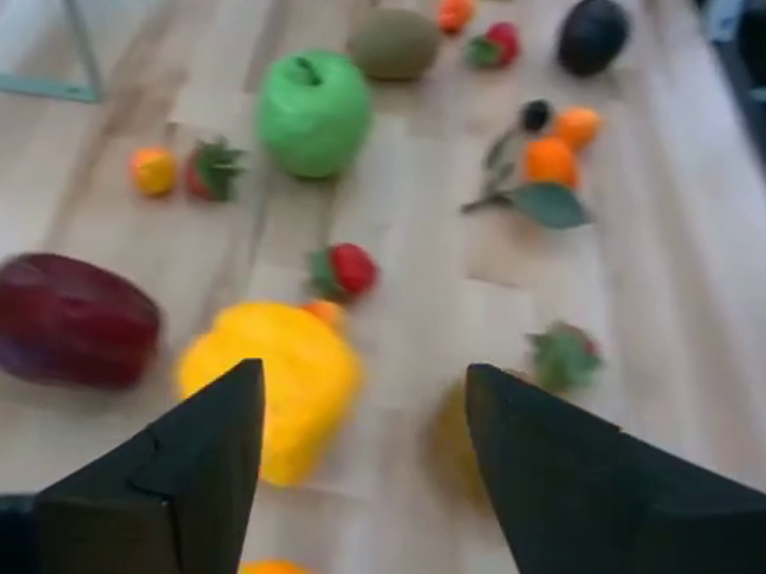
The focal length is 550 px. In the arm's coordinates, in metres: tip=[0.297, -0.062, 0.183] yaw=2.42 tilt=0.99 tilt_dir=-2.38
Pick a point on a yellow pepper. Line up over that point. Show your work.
Yellow pepper: at (275, 333)
Spot straight below the gripper: (293, 559)
Offset right in the image: about -0.015 m
Offset up in the image: about 0.080 m
Image right, in the arm's axes = (cos(yaw), sin(yaw)) = (cos(2.42), sin(2.42)) = (-0.751, 0.661)
Image up, in the arm's axes = (-sin(yaw), cos(yaw)) = (-0.661, -0.751)
Move = offset right * image right + offset up * image up = -0.015 * (-0.751, 0.661) + 0.080 * (-0.661, -0.751) = (-0.042, -0.070) m
New position = tip + move = (0.297, -0.062) + (-0.042, -0.070) = (0.255, -0.132) m
Distance to move = sqrt((-0.042)^2 + (-0.070)^2) = 0.082 m
Lined up already (within 0.02 m)? 0.082 >= 0.02, so no
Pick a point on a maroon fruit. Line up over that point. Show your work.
Maroon fruit: at (70, 323)
Spot straight below the gripper: (293, 559)
Offset right in the image: about -0.107 m
Offset up in the image: about 0.084 m
Image right, in the arm's axes = (cos(yaw), sin(yaw)) = (cos(2.42), sin(2.42)) = (-0.751, 0.661)
Image up, in the arm's axes = (-sin(yaw), cos(yaw)) = (-0.661, -0.751)
Move = offset right * image right + offset up * image up = -0.107 * (-0.751, 0.661) + 0.084 * (-0.661, -0.751) = (0.025, -0.134) m
New position = tip + move = (0.297, -0.062) + (0.025, -0.134) = (0.322, -0.196) m
Distance to move = sqrt(0.025^2 + (-0.134)^2) = 0.136 m
Lined up already (within 0.02 m)? 0.136 >= 0.02, so no
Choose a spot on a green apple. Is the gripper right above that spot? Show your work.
Green apple: at (314, 113)
Spot straight below the gripper: (293, 559)
Offset right in the image: about 0.001 m
Offset up in the image: about 0.226 m
Image right, in the arm's axes = (cos(yaw), sin(yaw)) = (cos(2.42), sin(2.42)) = (-0.751, 0.661)
Image up, in the arm's axes = (-sin(yaw), cos(yaw)) = (-0.661, -0.751)
Move = offset right * image right + offset up * image up = 0.001 * (-0.751, 0.661) + 0.226 * (-0.661, -0.751) = (-0.150, -0.169) m
New position = tip + move = (0.297, -0.062) + (-0.150, -0.169) = (0.147, -0.231) m
Distance to move = sqrt((-0.150)^2 + (-0.169)^2) = 0.226 m
Lined up (within 0.02 m)? 0.226 >= 0.02, so no
